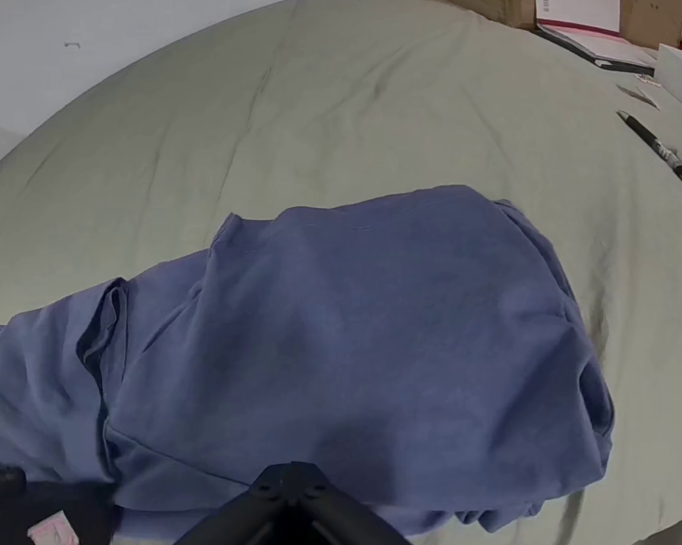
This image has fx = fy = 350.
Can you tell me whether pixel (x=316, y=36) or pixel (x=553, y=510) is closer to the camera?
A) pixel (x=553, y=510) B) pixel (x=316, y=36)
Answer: A)
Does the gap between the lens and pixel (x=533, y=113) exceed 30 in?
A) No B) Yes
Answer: A)
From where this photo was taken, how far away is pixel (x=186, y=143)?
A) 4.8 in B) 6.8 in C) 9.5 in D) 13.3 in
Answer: D)
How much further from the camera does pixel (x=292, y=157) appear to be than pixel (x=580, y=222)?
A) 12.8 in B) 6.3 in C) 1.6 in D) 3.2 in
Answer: D)
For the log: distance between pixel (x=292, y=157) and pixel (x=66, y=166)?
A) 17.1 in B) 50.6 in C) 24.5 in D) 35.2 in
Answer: A)
